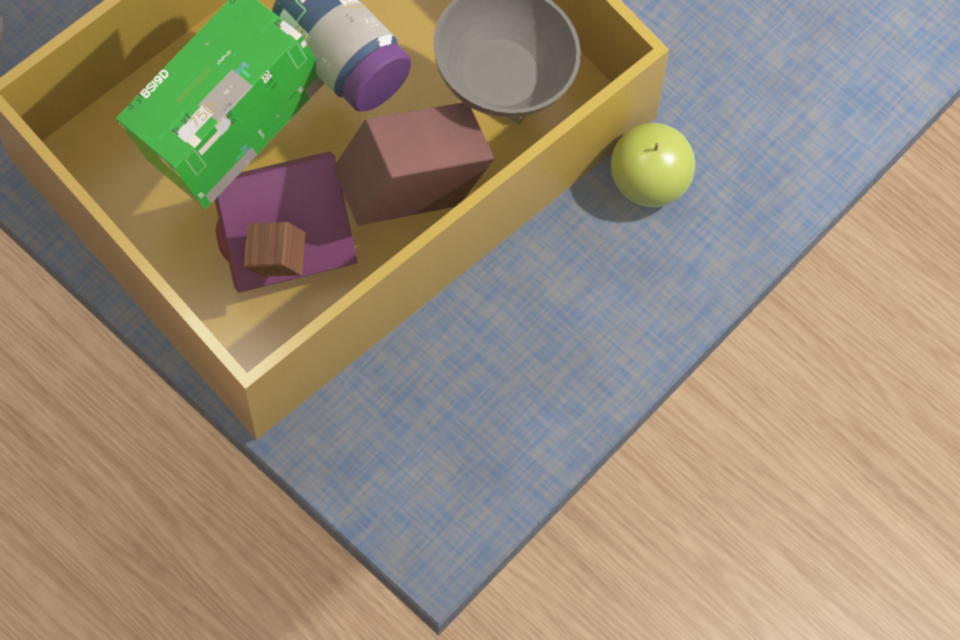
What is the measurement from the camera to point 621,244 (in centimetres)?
201.5

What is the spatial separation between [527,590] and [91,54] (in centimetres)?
107.7

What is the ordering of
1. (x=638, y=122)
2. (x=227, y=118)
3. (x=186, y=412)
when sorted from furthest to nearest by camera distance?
(x=186, y=412) > (x=638, y=122) > (x=227, y=118)

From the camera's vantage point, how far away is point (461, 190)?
6.444 feet

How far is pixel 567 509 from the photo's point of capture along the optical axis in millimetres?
2907

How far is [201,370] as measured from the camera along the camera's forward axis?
6.405 feet

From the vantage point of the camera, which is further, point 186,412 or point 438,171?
point 186,412

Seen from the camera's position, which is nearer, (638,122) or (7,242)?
(638,122)

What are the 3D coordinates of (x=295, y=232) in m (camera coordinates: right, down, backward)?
(-0.134, -0.064, -1.931)

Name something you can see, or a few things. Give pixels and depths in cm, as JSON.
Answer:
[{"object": "box", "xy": [293, 202], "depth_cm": 195.9}, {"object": "cube", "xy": [274, 249], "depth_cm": 191.7}]

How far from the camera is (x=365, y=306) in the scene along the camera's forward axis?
74.62 inches

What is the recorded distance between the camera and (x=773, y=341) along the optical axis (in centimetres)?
297.7

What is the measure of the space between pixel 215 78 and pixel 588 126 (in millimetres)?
275

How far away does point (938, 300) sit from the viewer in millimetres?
2996

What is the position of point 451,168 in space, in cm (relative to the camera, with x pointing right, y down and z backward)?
(-2.1, -11.0, -191.8)

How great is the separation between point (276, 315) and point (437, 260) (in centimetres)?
13.9

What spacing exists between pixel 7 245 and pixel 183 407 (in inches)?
11.10

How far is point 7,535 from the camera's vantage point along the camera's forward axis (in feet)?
9.474
